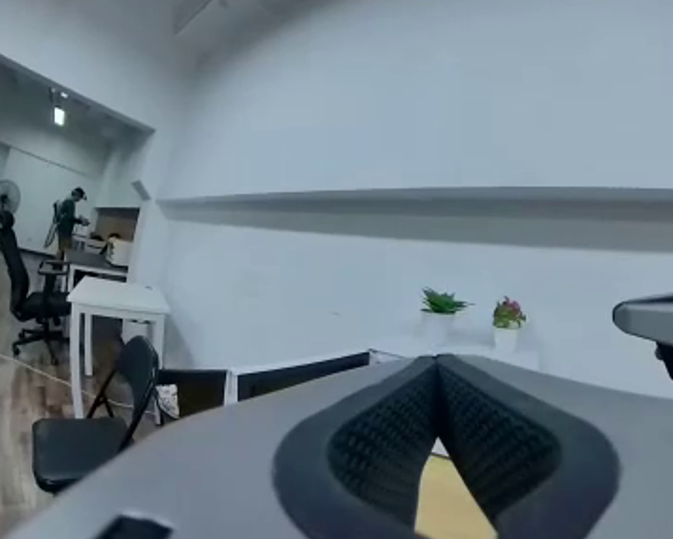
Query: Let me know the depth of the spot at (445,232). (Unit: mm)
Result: 978
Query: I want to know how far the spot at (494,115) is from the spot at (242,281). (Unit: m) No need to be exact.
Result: 1.57
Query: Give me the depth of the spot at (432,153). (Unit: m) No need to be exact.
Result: 0.86
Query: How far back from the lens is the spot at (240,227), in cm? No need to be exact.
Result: 184
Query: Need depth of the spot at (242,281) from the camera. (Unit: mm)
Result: 1755
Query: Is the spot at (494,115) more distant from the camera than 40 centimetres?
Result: yep
